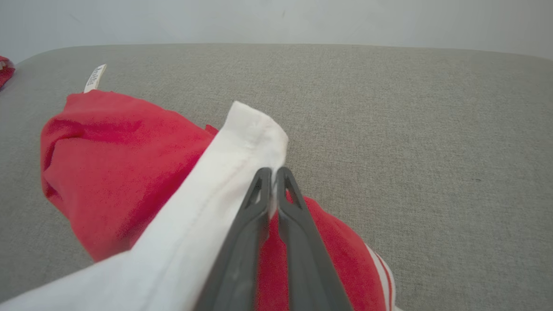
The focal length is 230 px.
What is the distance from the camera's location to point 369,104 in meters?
0.23

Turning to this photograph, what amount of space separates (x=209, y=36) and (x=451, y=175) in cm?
55.5

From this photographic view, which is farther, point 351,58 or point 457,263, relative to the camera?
point 351,58

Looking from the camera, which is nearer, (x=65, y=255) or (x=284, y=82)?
(x=65, y=255)

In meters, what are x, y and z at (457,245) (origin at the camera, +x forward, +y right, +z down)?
(0.140, 0.117, 0.058)

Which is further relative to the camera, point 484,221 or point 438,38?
point 438,38

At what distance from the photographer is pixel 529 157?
0.18m

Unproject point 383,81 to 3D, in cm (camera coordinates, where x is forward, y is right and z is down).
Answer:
(26.1, 12.1, -8.4)

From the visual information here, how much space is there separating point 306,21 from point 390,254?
0.47 metres

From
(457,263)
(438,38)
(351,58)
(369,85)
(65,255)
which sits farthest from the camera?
(438,38)

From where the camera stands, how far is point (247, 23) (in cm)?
50.6

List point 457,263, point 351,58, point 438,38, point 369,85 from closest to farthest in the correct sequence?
point 457,263
point 369,85
point 351,58
point 438,38

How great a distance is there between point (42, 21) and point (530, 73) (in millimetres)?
1051

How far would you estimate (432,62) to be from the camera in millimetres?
287

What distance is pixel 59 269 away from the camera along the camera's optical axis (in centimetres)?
16.4

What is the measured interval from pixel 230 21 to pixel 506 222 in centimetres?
55.7

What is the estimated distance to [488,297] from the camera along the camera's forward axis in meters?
0.12

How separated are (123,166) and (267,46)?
0.29m

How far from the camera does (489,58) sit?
294mm

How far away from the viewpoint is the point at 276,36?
1.669ft

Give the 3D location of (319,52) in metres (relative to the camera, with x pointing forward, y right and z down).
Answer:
(0.324, 0.059, -0.142)

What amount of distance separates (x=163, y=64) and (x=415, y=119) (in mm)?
332

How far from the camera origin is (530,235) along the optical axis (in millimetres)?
138
